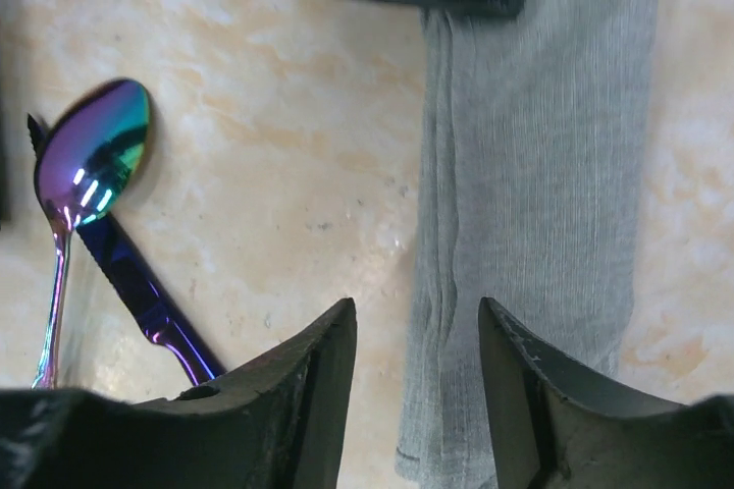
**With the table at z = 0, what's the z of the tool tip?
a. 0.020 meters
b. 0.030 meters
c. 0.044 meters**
c

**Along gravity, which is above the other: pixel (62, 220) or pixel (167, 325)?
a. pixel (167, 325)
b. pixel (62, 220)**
b

